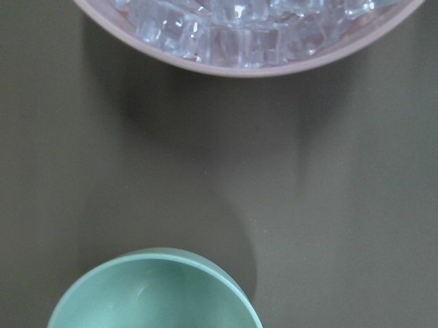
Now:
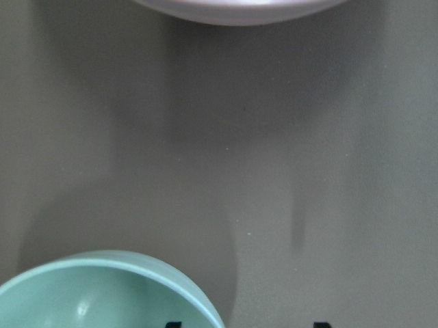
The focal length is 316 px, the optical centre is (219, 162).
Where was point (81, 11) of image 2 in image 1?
[122, 58]
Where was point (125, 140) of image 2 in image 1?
[161, 159]
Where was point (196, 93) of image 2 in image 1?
[217, 119]
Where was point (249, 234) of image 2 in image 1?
[265, 230]
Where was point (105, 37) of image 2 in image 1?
[142, 77]
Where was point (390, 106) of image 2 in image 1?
[376, 121]
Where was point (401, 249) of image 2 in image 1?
[392, 238]
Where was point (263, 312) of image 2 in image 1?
[280, 295]
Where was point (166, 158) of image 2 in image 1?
[195, 172]
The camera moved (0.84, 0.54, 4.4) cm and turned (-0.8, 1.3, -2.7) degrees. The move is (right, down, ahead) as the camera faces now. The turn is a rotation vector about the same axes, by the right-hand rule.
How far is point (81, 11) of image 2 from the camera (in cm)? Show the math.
In image 1: (122, 58)
Lens distortion: small
Corrected for the turn = (122, 58) rotated by (0.8, -1.3, 2.7) degrees = (119, 48)
Parallax in x = 119 - 81 = 38 px
Pixels from centre = 119 - 219 = -100 px
Depth = (focal length × move right - pixels from centre × move ahead) / parallax = (316 × 0.84 - (-100) × 4.4) / 38 = (265.44 - (-440)) / 38 = 705.44 / 38 = 18.6 cm
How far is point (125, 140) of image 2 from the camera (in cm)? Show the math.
In image 1: (161, 159)
Lens distortion: small
Corrected for the turn = (161, 159) rotated by (0.8, -1.3, 2.7) degrees = (154, 152)
Parallax in x = 154 - 125 = 29 px
Pixels from centre = 154 - 219 = -65 px
Depth = (focal length × move right - pixels from centre × move ahead) / parallax = (316 × 0.84 - (-65) × 4.4) / 29 = (265.44 - (-286)) / 29 = 551.44 / 29 = 19.0 cm
